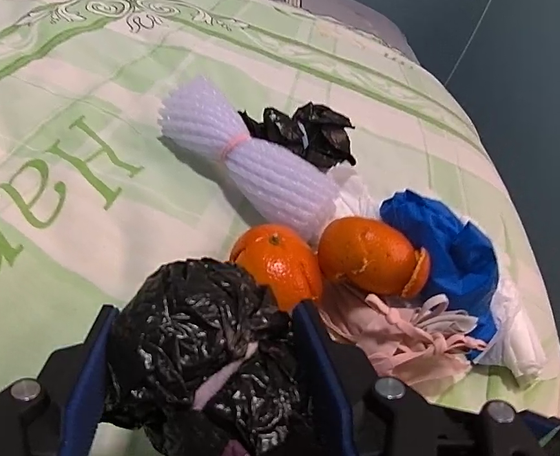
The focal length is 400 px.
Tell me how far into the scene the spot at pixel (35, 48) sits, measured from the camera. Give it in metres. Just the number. 0.327
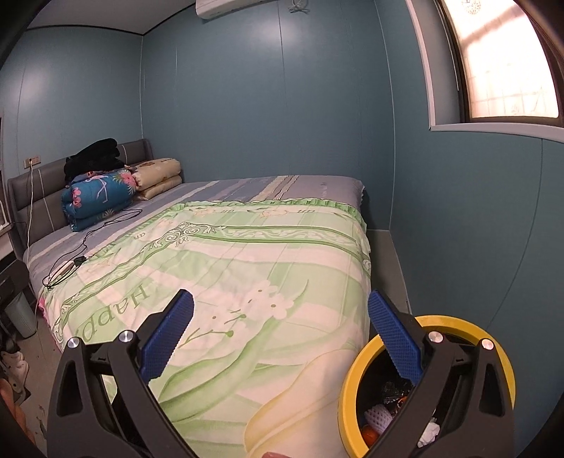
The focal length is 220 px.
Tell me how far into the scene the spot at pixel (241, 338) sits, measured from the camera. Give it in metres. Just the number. 0.313
